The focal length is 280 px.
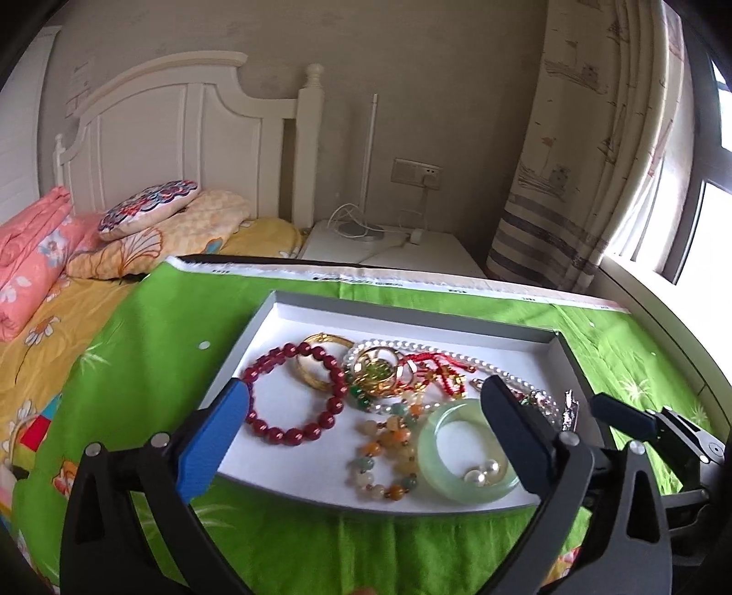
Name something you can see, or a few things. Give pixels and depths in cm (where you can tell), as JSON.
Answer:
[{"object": "gold bangle", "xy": [314, 381]}, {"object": "flat grey tray", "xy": [411, 316], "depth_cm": 25.1}, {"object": "red bead bracelet", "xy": [293, 392]}, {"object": "green cloth", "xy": [150, 321], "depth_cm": 21.8}]

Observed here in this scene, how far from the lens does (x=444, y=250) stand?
0.87 metres

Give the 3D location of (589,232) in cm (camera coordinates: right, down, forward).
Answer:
(50.3, -15.6, 47.0)

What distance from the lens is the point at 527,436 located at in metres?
0.07

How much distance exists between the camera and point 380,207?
3.144ft

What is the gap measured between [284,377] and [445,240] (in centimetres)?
87.1

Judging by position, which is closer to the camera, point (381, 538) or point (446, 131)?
point (381, 538)

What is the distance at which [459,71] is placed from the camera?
26.85 inches

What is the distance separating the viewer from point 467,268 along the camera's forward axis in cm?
77.9

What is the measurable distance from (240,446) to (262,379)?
2.24 inches

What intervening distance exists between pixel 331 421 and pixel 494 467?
11.2 centimetres

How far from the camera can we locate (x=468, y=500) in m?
0.12

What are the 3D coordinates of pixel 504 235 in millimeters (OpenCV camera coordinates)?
(406, -192, 732)

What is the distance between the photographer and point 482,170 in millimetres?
881

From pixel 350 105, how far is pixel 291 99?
0.20m

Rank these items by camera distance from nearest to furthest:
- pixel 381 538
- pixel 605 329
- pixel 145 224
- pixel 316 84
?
1. pixel 381 538
2. pixel 605 329
3. pixel 145 224
4. pixel 316 84

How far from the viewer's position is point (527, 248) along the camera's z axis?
683mm

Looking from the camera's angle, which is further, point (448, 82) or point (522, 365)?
point (448, 82)
